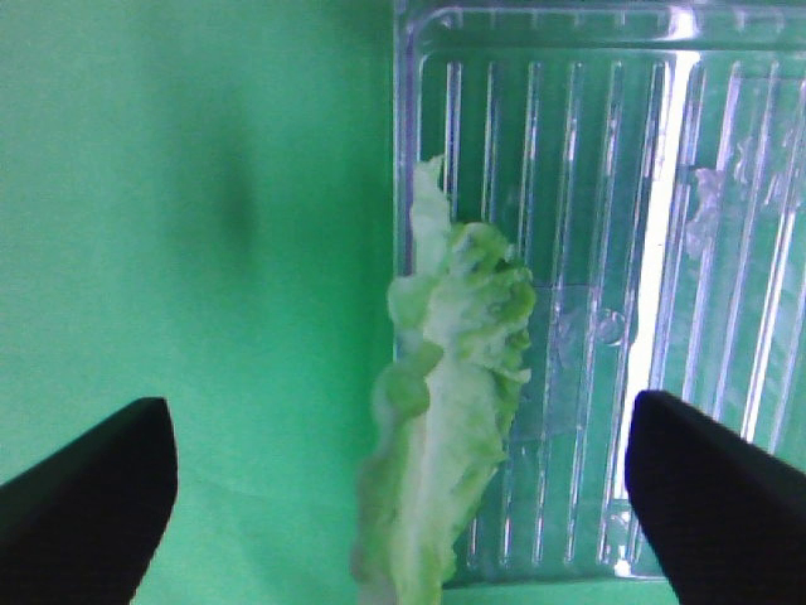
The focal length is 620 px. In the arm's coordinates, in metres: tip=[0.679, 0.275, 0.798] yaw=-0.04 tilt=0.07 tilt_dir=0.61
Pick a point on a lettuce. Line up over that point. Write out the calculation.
Lettuce: at (446, 400)
Spot straight below the gripper: (384, 310)
Error right in the picture ≈ 0.019 m
Error up in the picture ≈ -0.028 m
Picture right, in the arm's axes = (cos(yaw), sin(yaw)) = (cos(-0.04), sin(-0.04)) = (0.999, -0.040)
Picture up, in the arm's axes = (-sin(yaw), cos(yaw)) = (0.040, 0.999)
Move = error right × picture right + error up × picture up = 0.019 × (0.999, -0.040) + (-0.028) × (0.040, 0.999) = (0.018, -0.029) m
Goal = tip + move = (0.679, 0.275) + (0.018, -0.029) = (0.697, 0.246) m
Distance to move = √(0.018² + (-0.029)²) = 0.034 m
Lined up already (within 0.02 m)? 0.034 ≥ 0.02, so no
